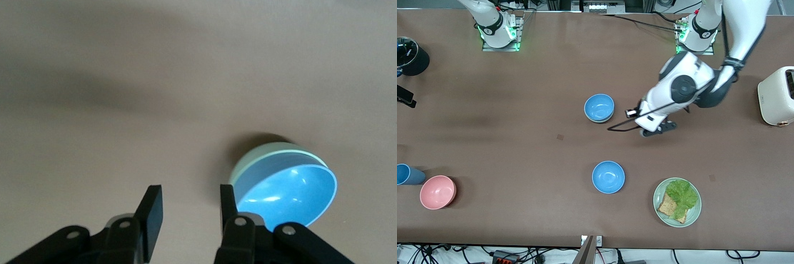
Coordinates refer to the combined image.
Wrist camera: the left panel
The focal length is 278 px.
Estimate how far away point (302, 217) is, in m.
0.355
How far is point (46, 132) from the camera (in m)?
0.337
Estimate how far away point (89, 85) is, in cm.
32.2
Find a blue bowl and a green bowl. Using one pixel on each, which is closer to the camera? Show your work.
Blue bowl: pixel (288, 188), depth ≈ 36.4 cm
Green bowl: pixel (260, 155), depth ≈ 31.8 cm
Comparison: 31.8 < 36.4
Answer: green bowl
